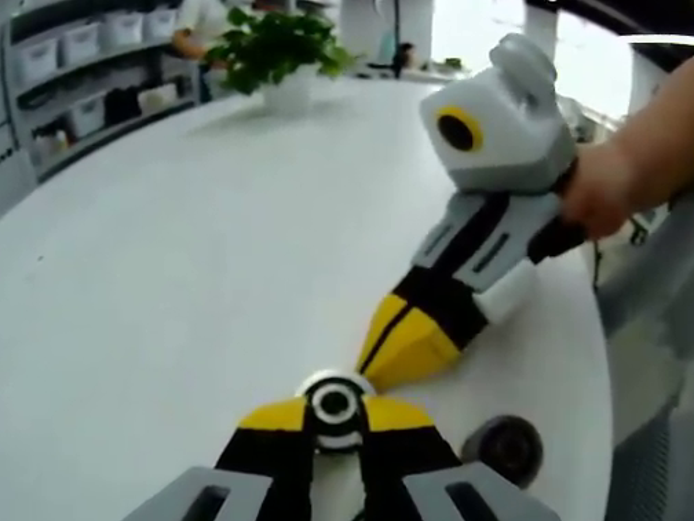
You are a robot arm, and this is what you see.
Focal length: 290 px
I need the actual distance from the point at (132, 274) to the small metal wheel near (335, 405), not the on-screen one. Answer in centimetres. 21.3 cm
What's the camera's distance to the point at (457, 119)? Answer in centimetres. 12.5 cm
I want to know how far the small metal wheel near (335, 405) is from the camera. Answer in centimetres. 12.3 cm
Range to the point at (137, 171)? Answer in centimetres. 41.9 cm
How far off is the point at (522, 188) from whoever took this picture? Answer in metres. 0.126 m
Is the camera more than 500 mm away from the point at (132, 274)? No
